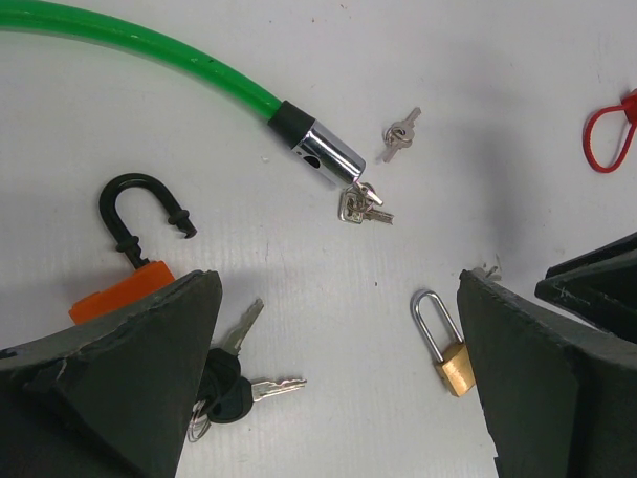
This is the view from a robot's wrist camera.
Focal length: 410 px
Query: With col = int(2 * x / width), which index would the brass padlock get, column 0 or column 1?
Result: column 1
Query: To stop the brass padlock from being pushed sideways into the small silver key seen at 264,389, which side of the brass padlock should a stopper go on, left or right, as the camera sees it?
Result: left
